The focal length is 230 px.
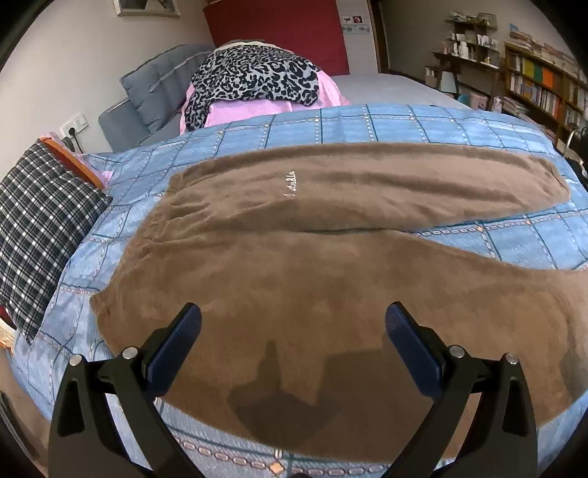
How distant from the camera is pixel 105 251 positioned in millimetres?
330

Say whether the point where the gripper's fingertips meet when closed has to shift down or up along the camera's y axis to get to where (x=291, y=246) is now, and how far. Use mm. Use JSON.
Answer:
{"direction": "up", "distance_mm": 27}

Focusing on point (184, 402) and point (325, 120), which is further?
point (325, 120)

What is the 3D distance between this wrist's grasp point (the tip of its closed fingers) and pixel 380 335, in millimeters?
102

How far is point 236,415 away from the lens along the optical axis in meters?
0.15

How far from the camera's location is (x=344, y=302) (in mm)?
202

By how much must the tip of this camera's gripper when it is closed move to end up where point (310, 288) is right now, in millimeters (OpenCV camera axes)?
(19, 13, 91)

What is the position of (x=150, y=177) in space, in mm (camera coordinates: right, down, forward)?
(-378, -169, 504)

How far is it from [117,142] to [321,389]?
4.500ft

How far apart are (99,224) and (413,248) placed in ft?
2.07

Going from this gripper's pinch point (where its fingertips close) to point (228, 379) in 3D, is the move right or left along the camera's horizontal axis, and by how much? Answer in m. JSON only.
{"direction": "left", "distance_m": 0.057}

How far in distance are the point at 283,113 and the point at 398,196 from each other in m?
0.44

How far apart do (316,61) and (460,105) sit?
2.29 meters

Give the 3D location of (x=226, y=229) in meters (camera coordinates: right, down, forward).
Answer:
(-0.086, -0.015, 0.292)

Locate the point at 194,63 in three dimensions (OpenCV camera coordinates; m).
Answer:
(-0.806, -1.479, 1.314)

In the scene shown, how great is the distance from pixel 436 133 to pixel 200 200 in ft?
1.80

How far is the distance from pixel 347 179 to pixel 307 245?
0.477 ft

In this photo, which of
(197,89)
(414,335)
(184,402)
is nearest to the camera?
(414,335)

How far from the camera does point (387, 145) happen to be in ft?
1.28

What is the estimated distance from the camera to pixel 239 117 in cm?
84.9

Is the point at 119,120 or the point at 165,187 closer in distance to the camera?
the point at 165,187

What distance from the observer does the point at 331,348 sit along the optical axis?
6.87 inches

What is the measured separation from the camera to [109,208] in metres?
0.44

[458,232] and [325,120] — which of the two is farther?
[325,120]

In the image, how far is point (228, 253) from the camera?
27.1cm

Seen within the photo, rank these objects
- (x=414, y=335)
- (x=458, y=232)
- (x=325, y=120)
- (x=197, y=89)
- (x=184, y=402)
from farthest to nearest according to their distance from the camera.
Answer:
1. (x=197, y=89)
2. (x=325, y=120)
3. (x=458, y=232)
4. (x=184, y=402)
5. (x=414, y=335)

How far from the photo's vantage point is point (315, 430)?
129mm
